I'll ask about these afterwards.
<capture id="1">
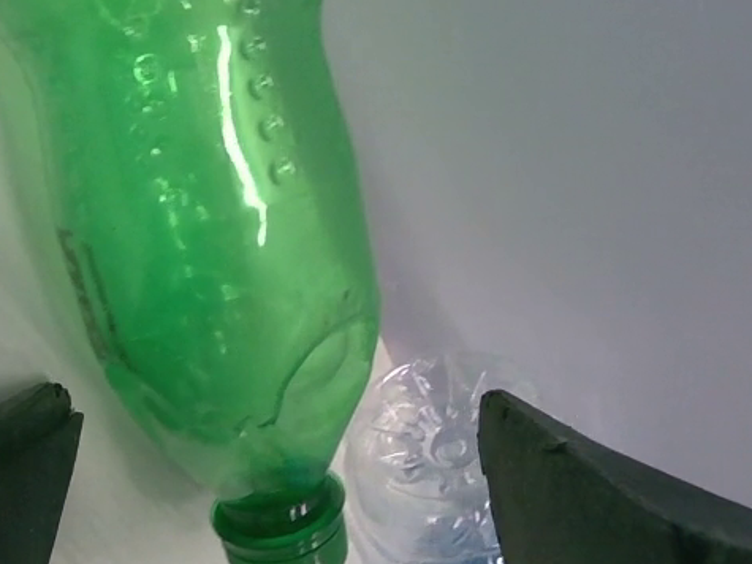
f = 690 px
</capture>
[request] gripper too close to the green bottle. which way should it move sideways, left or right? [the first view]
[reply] Right
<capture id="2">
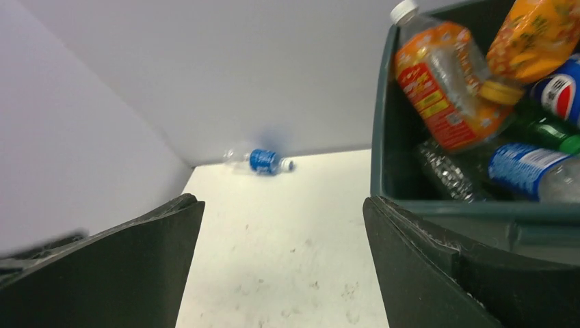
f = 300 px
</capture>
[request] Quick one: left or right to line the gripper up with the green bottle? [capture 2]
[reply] Right
